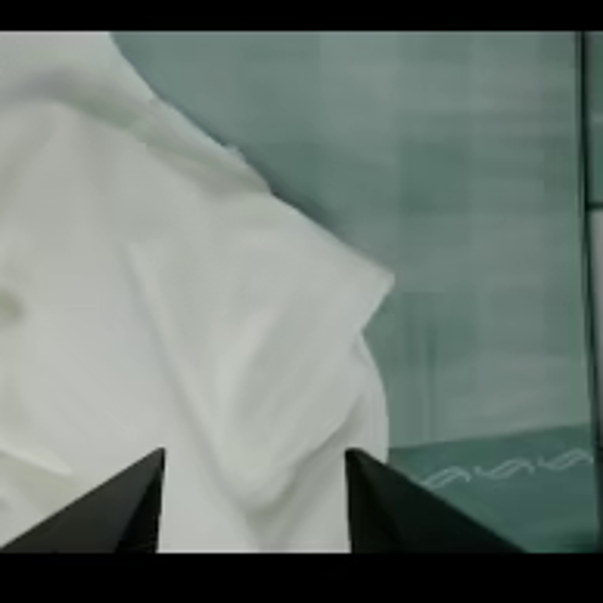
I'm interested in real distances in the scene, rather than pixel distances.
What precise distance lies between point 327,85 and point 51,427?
21.9 centimetres

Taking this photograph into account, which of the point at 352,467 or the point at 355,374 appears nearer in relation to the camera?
the point at 352,467

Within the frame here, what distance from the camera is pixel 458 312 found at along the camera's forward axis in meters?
0.391

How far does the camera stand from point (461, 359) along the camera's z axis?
39.0 centimetres

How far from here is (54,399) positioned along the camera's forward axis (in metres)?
0.320

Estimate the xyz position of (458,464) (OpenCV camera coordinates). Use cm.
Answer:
(8.5, 8.8, 38.9)

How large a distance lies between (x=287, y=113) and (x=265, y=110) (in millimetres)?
11

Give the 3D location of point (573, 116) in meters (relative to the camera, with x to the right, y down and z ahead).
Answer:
(0.150, -0.102, 0.413)

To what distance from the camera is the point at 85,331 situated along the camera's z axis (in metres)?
0.326

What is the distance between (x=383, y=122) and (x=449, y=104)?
4.0 cm

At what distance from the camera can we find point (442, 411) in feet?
1.267

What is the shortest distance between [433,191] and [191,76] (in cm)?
14.0

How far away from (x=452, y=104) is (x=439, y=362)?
0.139 metres

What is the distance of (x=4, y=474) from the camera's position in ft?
1.032

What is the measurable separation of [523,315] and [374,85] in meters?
0.148

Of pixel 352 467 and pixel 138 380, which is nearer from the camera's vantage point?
pixel 352 467

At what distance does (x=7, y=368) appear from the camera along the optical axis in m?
0.314

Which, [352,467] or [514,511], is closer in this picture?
[352,467]

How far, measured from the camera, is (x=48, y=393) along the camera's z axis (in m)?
0.319

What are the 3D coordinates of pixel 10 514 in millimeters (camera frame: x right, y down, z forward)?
(-133, 98, 315)

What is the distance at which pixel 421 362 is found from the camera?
1.257ft
